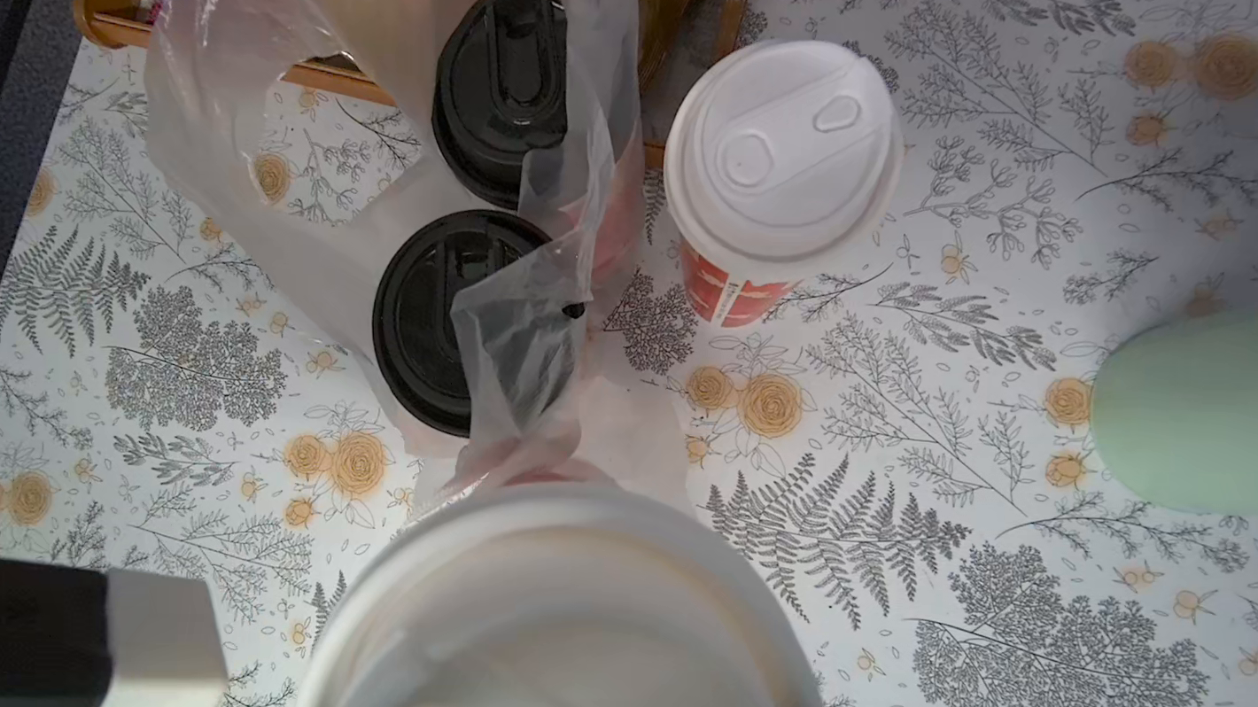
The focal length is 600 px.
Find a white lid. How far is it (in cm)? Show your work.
Position in the image: (785, 133)
Endpoints: (666, 159), (898, 159)
Size in the image = 898 − 666 = 232 px
True size ≈ 8.5 cm
Depth = focal length × true size / size in the image = 600 × 8.5 / 232 = 22.0 cm
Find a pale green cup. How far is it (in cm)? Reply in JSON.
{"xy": [1246, 406], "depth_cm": 26.8}
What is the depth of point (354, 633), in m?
0.092
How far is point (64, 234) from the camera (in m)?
0.483
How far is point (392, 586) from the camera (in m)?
0.092
